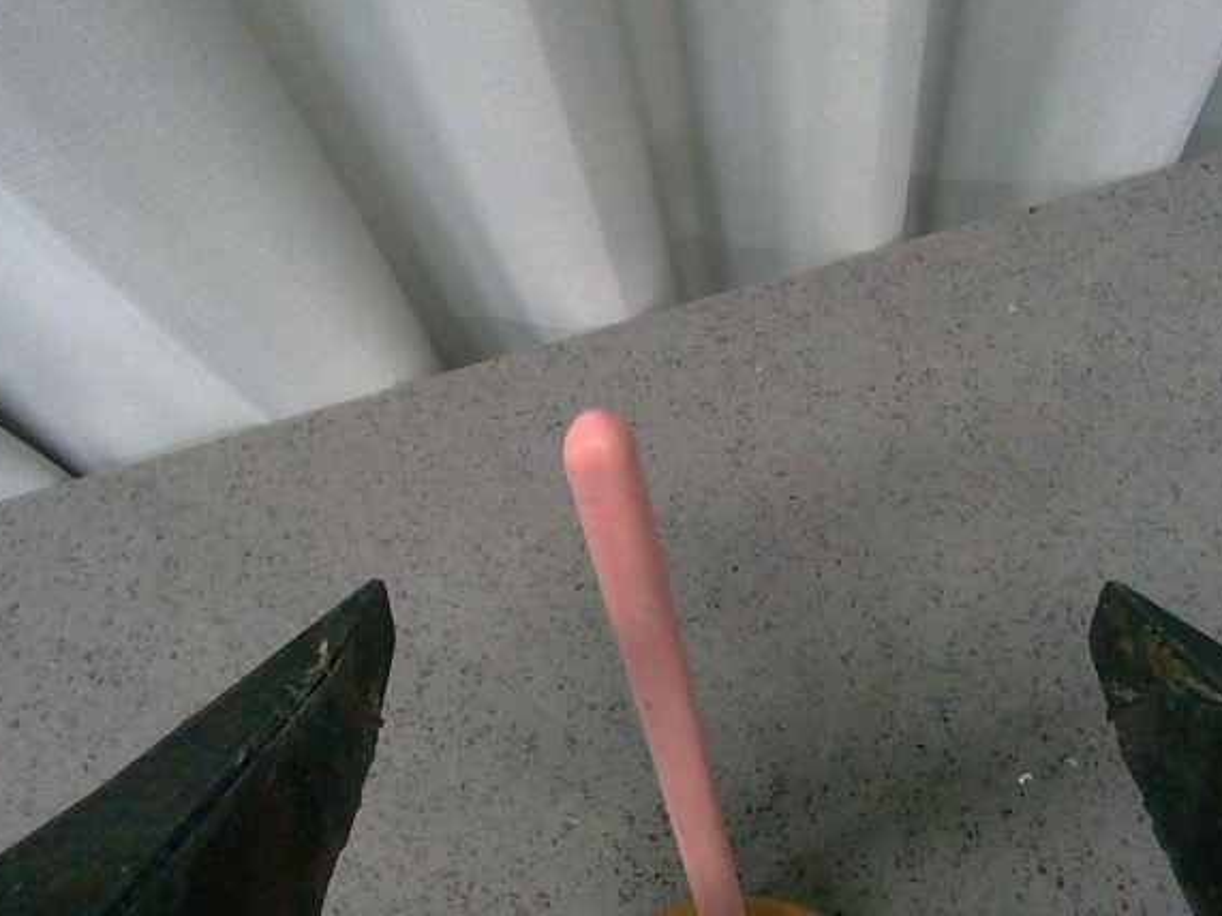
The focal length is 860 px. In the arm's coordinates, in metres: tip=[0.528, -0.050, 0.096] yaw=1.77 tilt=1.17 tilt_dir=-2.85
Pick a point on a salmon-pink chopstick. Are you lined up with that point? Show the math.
Salmon-pink chopstick: pixel (649, 662)
Going straight down, the gripper lands at: (808, 863)
Error right in the picture ≈ -0.008 m
Error up in the picture ≈ -0.005 m (measured parallel to the ground, though from here the point appears above the landing spot)
Picture right, in the arm's axes = (cos(yaw), sin(yaw)) = (cos(1.77), sin(1.77)) = (-0.198, 0.980)
Picture up, in the arm's axes = (-sin(yaw), cos(yaw)) = (-0.980, -0.198)
Move = error right * picture right + error up * picture up = -0.008 * (-0.198, 0.980) + (-0.005) * (-0.980, -0.198) = (0.006, -0.007) m
Goal = tip + move = (0.528, -0.050) + (0.006, -0.007) = (0.534, -0.057) m
Length of the move = sqrt(0.006^2 + (-0.007)^2) = 0.009 m
Lined up (within 0.02 m)? 0.009 < 0.02, so yes
